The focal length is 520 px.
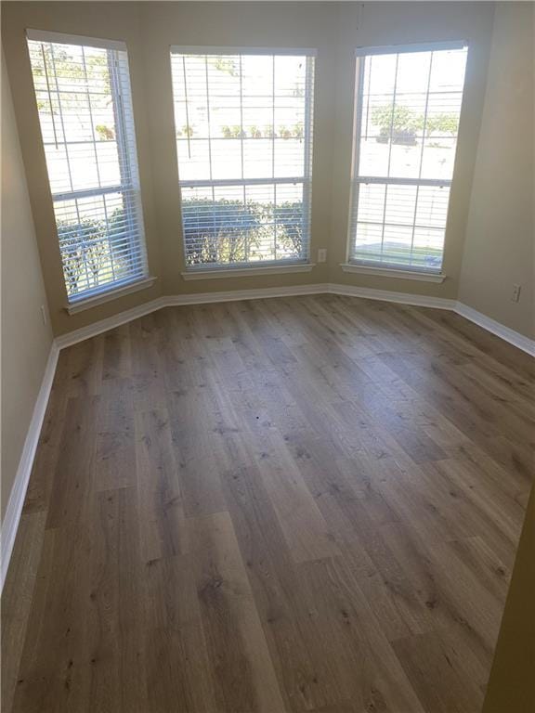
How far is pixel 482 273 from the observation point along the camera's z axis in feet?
13.7

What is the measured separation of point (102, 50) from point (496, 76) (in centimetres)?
282

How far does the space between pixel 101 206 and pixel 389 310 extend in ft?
8.29

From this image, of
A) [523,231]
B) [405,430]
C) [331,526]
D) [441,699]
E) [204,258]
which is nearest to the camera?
[441,699]

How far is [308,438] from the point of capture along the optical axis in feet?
9.04

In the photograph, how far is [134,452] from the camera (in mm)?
2654

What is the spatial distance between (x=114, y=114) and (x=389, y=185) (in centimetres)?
229

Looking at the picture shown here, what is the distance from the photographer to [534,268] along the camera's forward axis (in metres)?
3.62

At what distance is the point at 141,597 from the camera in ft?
6.04

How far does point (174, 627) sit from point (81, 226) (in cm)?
299

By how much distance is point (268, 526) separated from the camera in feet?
7.07

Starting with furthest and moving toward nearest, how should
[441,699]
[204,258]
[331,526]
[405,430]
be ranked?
[204,258] → [405,430] → [331,526] → [441,699]

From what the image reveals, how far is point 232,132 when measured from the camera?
430cm

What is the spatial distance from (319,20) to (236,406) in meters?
3.20

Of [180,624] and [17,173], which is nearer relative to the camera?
[180,624]

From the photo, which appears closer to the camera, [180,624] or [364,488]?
[180,624]

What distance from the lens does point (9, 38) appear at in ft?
10.2

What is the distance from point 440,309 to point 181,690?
3790 mm

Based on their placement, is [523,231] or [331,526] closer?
[331,526]

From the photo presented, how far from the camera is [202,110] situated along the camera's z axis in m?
4.17

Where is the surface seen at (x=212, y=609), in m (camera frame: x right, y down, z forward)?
(-0.19, 0.88, 1.80)

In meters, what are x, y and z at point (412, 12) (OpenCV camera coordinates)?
(1.09, -2.58, 3.89)

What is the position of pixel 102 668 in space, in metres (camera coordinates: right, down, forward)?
(-0.51, 0.97, 1.61)
